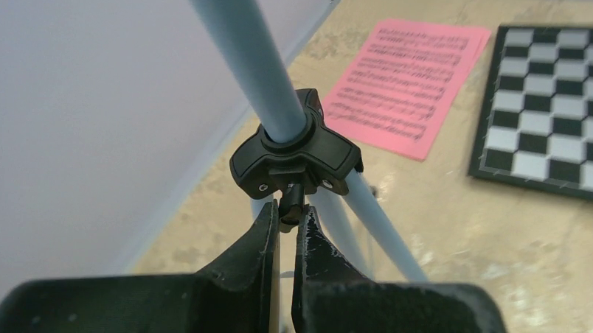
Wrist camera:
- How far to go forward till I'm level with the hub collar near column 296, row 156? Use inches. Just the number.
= 0.5
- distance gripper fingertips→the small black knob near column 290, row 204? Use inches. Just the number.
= 0.5
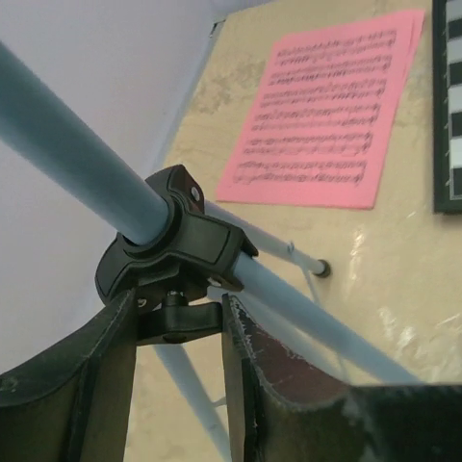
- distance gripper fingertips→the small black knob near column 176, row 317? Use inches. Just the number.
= 0.2
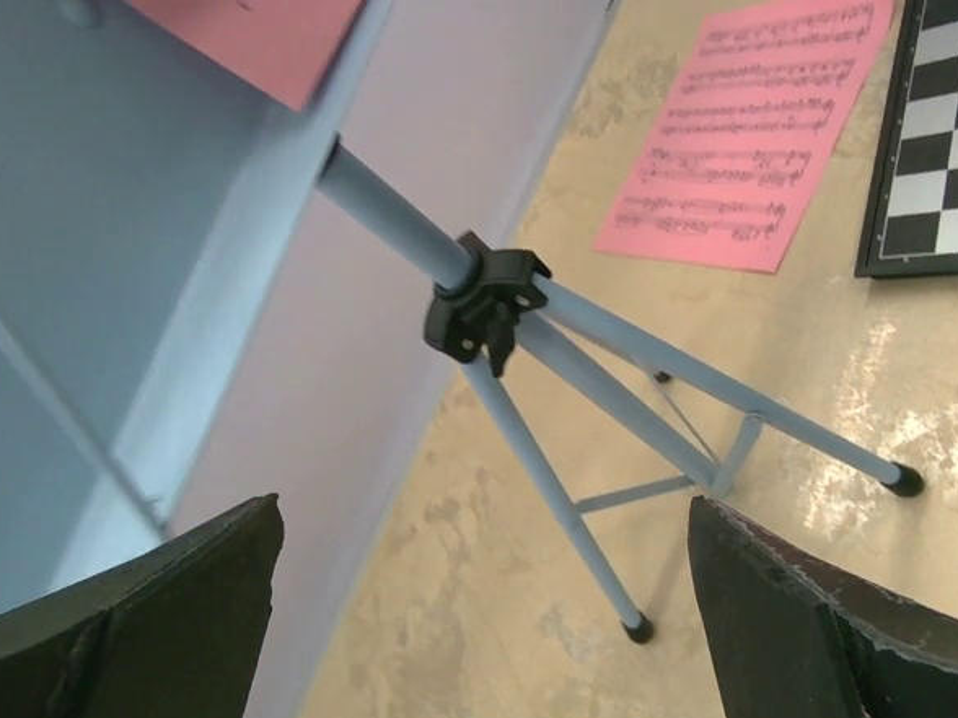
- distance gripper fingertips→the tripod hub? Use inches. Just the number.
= 6.6
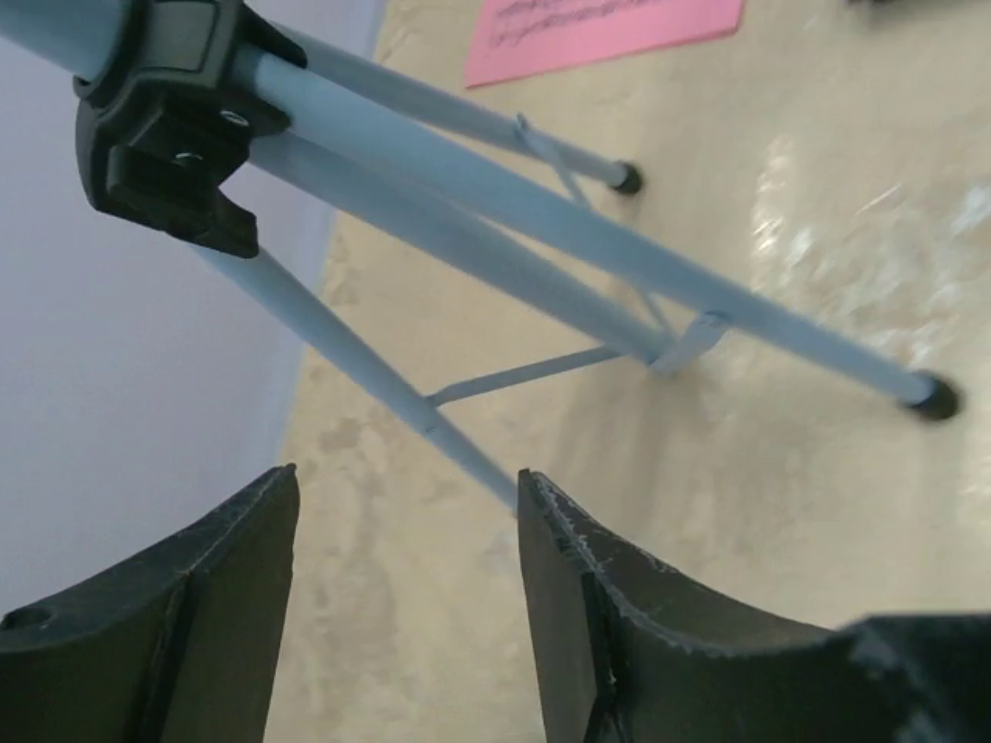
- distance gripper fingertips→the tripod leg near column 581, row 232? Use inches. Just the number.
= 3.3
